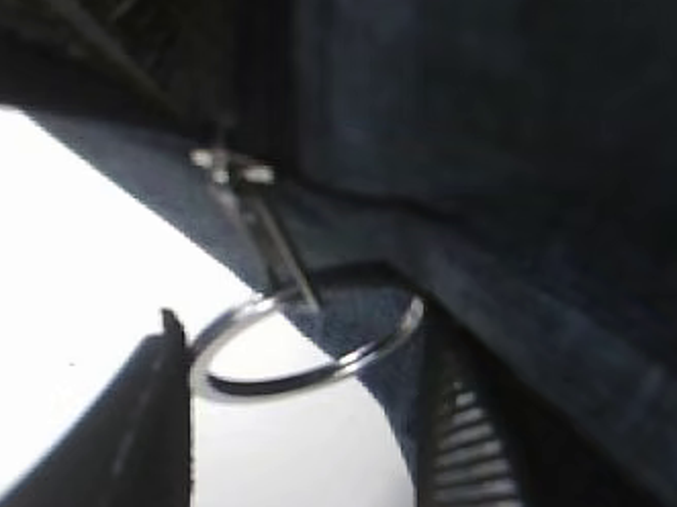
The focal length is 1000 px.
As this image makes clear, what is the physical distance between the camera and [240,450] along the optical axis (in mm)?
198

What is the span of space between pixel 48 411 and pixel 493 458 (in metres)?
0.144

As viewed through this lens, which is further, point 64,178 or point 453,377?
point 64,178

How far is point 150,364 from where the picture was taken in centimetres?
10.5

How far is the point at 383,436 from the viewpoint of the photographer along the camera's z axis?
0.192 meters

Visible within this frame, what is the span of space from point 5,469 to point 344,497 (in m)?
0.072

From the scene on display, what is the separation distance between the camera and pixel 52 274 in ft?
0.758

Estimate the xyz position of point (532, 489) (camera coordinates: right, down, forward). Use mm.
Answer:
(16, 19, 84)

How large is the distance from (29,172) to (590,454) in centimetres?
19.1

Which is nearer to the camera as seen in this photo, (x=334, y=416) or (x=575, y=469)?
(x=575, y=469)

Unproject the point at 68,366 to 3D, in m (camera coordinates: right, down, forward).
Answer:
(-0.058, 0.024, 0.217)

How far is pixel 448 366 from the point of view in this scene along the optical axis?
106mm

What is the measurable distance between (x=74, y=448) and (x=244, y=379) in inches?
4.53

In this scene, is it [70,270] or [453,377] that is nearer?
[453,377]

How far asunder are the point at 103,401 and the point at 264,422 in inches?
4.05

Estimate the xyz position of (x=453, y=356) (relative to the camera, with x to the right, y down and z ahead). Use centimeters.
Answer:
(1.2, 1.1, 10.8)

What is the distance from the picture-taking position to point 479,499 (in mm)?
93

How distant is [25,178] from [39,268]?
2.9cm

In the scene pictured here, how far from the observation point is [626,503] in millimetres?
83

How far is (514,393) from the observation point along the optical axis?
0.100 meters

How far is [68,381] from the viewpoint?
215 mm
